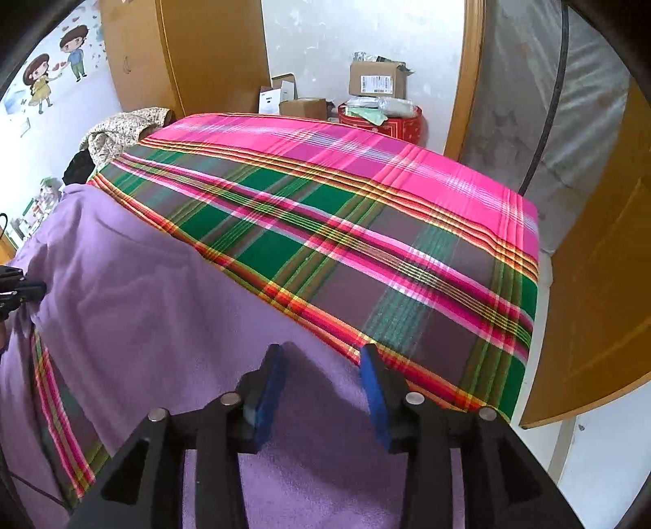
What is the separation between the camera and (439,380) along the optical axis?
0.117m

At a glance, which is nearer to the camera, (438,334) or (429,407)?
(429,407)

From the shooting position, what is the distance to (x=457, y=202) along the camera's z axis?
0.669 feet

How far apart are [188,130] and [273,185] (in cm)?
35.6

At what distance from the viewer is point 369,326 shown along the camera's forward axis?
0.456ft

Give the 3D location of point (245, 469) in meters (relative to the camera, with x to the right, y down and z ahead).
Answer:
(-0.037, 0.087, 0.091)

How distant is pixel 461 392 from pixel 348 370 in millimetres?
65

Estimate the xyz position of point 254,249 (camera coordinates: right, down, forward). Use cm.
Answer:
(-5.0, -2.7, 17.7)

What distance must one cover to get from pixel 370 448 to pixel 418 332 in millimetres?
69

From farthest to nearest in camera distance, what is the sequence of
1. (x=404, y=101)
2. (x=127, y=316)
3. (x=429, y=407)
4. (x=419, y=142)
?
(x=419, y=142) > (x=404, y=101) > (x=127, y=316) > (x=429, y=407)

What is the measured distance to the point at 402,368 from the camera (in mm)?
123

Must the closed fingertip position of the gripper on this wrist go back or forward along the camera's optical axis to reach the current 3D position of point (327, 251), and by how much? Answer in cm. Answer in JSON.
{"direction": "forward", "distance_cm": 4.4}

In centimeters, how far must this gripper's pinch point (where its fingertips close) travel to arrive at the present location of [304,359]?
1.3

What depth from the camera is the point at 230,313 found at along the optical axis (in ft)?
0.459

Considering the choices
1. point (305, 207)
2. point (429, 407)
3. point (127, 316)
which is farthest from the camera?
point (305, 207)

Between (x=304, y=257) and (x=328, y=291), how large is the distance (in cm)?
3.2

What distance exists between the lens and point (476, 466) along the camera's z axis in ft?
0.157

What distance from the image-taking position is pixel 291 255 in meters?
0.172

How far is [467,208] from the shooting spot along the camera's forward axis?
0.653ft

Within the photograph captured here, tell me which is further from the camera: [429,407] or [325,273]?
[325,273]

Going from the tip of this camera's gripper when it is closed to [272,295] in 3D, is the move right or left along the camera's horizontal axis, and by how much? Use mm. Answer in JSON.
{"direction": "left", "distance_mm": 32}

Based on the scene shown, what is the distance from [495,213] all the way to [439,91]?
877 millimetres

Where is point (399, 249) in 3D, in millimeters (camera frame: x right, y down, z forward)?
(54, -26, 172)

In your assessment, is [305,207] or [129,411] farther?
[305,207]

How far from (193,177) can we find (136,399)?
0.250 meters

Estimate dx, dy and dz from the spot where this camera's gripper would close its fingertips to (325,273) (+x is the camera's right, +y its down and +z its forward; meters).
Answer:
(0.000, -0.045, 0.032)

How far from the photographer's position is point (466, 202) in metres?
0.204
